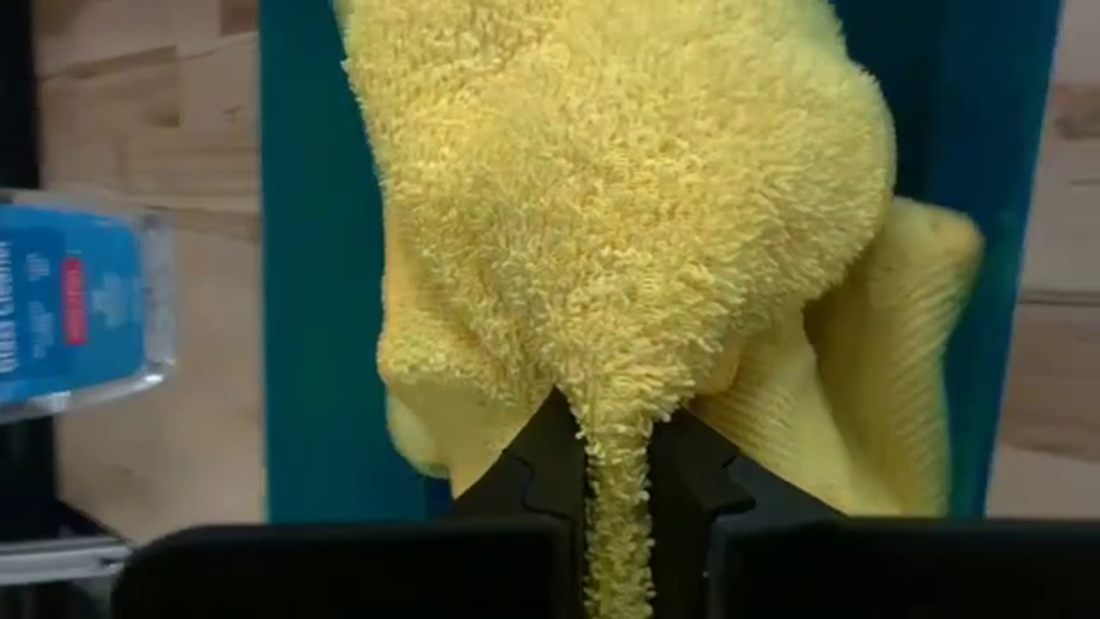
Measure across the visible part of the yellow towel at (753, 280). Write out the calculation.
True span ≈ 11.3 cm
Opposite edges: (386, 320), (975, 257)
Apparent span = √((975 - 386)² + (320 - 257)²) = 592 px
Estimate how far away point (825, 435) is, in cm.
10.3
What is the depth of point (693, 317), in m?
0.08
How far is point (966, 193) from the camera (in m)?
0.13
